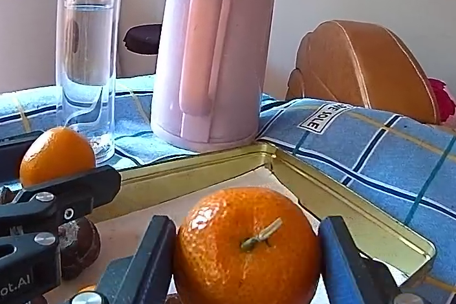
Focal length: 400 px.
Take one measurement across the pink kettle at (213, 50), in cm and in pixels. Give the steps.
True size ≈ 12.4 cm
Edges: (160, 43), (266, 57)
Size in the image = √((266 − 160)² + (57 − 43)²) = 107 px
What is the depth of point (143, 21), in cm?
250.8
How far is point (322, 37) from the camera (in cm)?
169.0
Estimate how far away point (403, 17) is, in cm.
235.5
